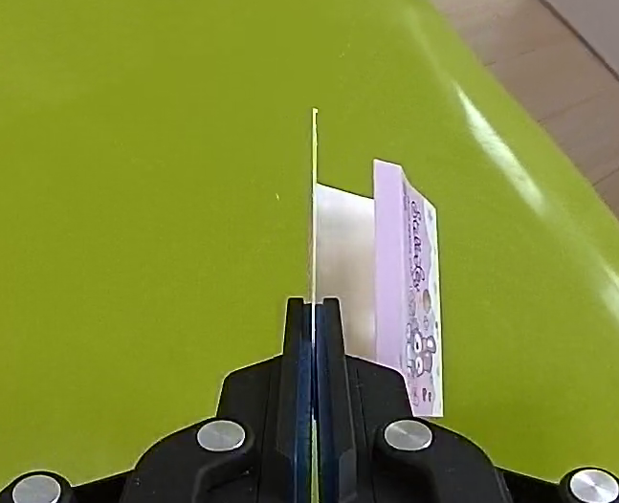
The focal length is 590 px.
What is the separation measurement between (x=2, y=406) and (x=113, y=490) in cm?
16.1

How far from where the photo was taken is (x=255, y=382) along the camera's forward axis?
10.1 cm

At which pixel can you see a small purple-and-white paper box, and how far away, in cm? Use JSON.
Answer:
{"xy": [408, 284], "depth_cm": 14.6}

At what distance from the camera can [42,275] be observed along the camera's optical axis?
0.24m

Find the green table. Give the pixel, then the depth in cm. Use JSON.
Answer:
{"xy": [39, 141], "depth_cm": 26.7}

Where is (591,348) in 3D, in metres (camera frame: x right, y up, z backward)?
(0.133, -0.049, -0.255)

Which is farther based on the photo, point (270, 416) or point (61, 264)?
point (61, 264)

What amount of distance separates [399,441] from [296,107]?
9.53 inches

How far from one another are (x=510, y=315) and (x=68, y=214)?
206 mm

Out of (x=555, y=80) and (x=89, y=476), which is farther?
(x=555, y=80)

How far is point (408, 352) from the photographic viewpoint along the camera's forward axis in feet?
0.47

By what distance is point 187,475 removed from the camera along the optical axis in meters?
0.07

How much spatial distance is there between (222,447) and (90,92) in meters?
0.25

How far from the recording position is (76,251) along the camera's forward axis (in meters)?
0.24

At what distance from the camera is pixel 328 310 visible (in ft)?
0.39

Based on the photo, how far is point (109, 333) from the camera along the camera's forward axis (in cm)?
22.9

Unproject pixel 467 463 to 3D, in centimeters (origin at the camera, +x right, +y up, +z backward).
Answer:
(2.1, -2.9, -7.5)

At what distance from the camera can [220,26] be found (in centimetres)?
32.1

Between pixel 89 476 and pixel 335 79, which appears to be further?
pixel 335 79
